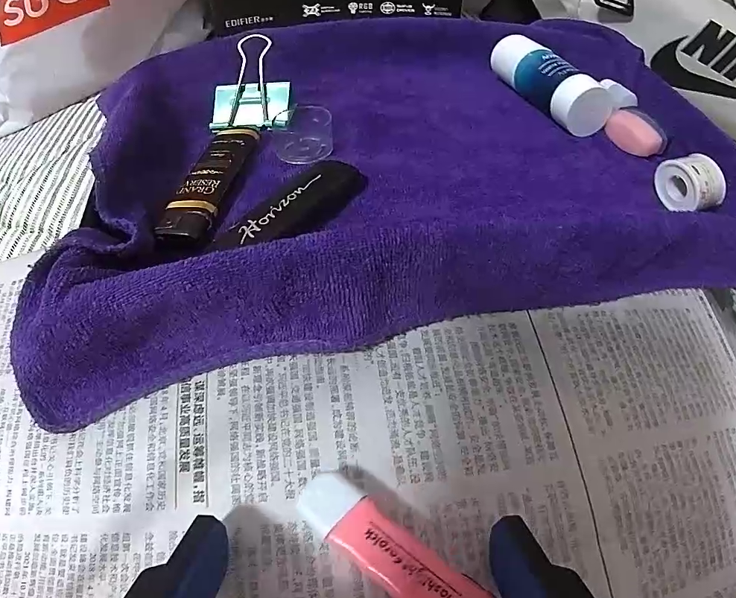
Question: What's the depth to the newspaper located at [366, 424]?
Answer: About 5.2 inches

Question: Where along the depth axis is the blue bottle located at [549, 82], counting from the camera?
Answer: About 8.7 inches

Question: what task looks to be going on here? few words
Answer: probably picking up or placing small items

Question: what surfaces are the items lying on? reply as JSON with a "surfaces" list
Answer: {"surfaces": ["purple towel", "newspaper"]}

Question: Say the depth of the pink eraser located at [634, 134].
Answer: About 8.6 inches

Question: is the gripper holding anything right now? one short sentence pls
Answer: The jaws are open around a pink tube with a white cap, but don't clearly have a grip on it.

